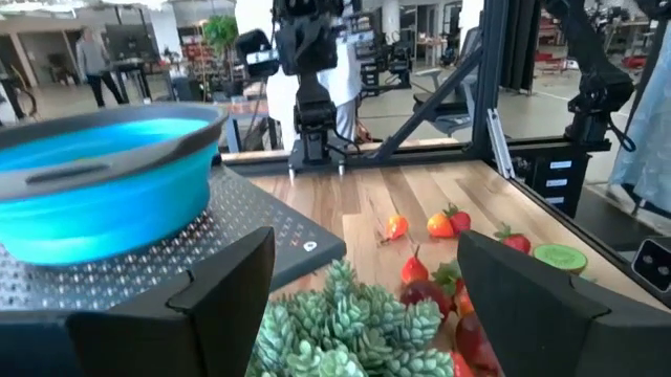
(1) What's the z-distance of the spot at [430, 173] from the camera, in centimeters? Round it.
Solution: 73 centimetres.
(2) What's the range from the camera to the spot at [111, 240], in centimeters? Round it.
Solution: 22 centimetres.
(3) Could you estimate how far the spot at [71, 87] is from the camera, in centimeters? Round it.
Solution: 445 centimetres.
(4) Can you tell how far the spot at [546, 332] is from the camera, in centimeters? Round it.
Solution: 7 centimetres.
